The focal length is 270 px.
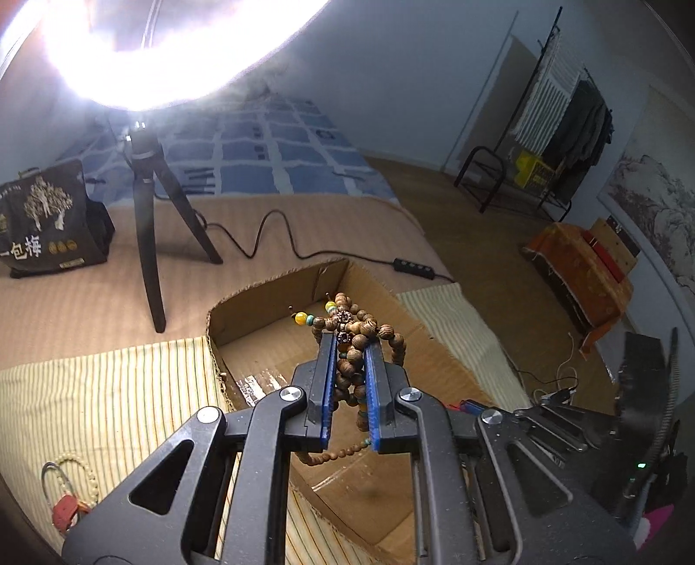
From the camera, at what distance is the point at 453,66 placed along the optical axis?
125.5cm

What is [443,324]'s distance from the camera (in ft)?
1.116

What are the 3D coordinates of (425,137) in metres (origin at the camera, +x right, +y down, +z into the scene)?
(0.548, -0.968, 1.669)

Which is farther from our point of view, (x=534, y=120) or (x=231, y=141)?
(x=534, y=120)

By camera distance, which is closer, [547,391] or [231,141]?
[231,141]

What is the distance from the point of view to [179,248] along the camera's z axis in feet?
1.014

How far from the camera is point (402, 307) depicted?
26.0 centimetres

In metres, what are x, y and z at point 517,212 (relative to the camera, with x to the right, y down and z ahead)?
(1.471, -0.537, 1.942)

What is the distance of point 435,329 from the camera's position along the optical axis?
332mm

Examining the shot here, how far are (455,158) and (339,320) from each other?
2156 millimetres

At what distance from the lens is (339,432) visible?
0.694ft

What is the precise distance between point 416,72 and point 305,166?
130.2 cm

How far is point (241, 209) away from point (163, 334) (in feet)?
0.772

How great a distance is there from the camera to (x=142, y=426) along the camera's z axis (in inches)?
6.14

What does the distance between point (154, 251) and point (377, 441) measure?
248 mm

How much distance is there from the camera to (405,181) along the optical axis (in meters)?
1.555

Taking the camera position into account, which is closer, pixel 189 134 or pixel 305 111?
pixel 189 134
